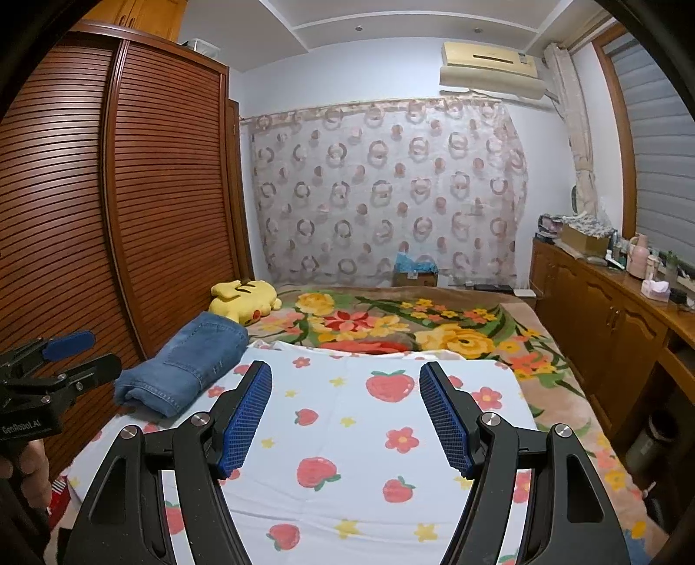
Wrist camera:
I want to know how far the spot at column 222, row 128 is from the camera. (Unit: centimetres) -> 105.9 centimetres
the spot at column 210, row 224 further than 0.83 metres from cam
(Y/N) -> Y
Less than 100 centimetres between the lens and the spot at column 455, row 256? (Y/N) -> N
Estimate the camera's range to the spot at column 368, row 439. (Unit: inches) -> 14.4 inches
